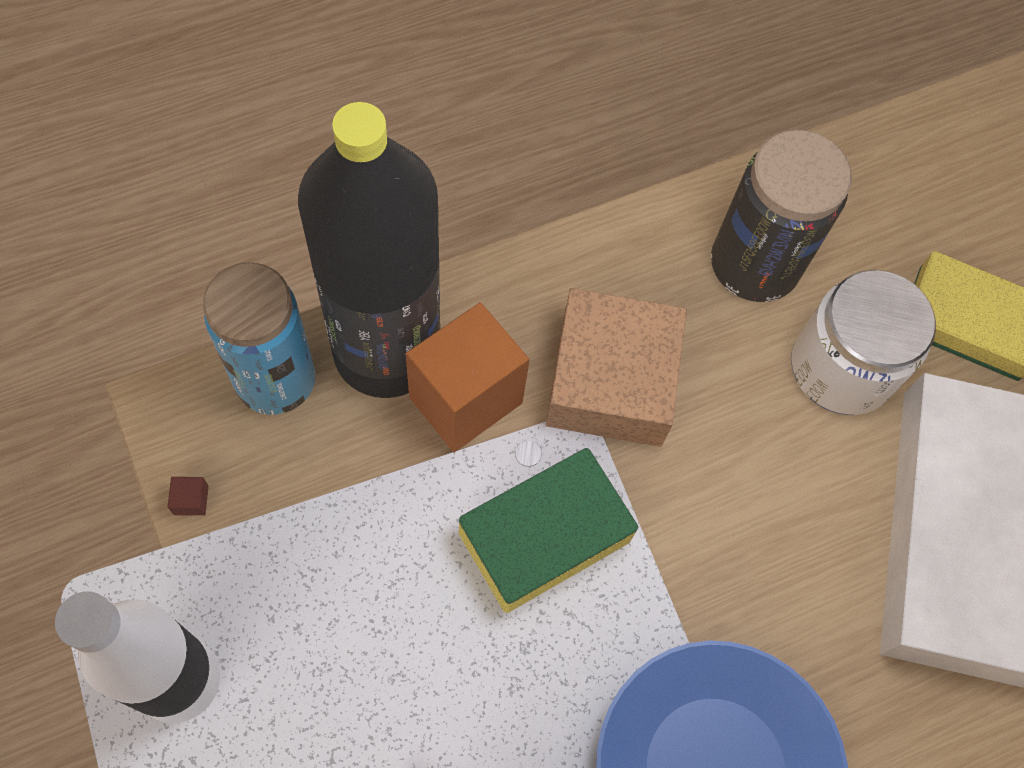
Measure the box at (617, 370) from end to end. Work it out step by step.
Physical span ≈ 11.0 cm
Opposite edges: (606, 436), (630, 298)
Apparent span = sqrt((630 - 606)^2 + (436 - 298)^2) = 140 px
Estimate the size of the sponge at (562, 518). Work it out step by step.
Physical span ≈ 11.6 cm
Opposite edges: (479, 567), (614, 489)
Apparent span = sqrt((614 - 479)^2 + (567 - 489)^2) = 156 px
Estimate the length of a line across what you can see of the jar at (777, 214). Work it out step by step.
Physical span ≈ 7.5 cm
Opposite edges: (735, 193), (824, 238)
Apparent span = sqrt((824 - 735)^2 + (238 - 193)^2) = 100 px
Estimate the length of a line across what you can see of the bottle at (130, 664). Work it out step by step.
Physical span ≈ 5.9 cm
Opposite edges: (113, 699), (159, 607)
Apparent span = sqrt((159 - 113)^2 + (699 - 607)^2) = 103 px
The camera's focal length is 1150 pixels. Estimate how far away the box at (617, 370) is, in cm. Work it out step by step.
Distance = focal length * physical span / apparent span = 1150 * 11.0 / 140 = 90.4 cm
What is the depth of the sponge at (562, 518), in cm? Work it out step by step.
Distance = focal length * physical span / apparent span = 1150 * 11.6 / 156 = 85.5 cm
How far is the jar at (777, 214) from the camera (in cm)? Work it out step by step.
Distance = focal length * physical span / apparent span = 1150 * 7.5 / 100 = 86.2 cm
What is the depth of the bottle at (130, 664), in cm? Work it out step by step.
Distance = focal length * physical span / apparent span = 1150 * 5.9 / 103 = 65.9 cm
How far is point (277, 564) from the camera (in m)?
0.863
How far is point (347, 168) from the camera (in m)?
0.667
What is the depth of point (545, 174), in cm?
177.7
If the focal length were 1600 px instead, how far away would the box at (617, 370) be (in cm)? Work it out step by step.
Distance = focal length * physical span / apparent span = 1600 * 11.0 / 140 = 125.7 cm
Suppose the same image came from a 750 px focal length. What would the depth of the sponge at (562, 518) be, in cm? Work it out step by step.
Distance = focal length * physical span / apparent span = 750 * 11.6 / 156 = 55.8 cm
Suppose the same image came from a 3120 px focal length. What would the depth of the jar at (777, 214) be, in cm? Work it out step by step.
Distance = focal length * physical span / apparent span = 3120 * 7.5 / 100 = 234.0 cm
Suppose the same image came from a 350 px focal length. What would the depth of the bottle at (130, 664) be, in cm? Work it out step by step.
Distance = focal length * physical span / apparent span = 350 * 5.9 / 103 = 20.0 cm
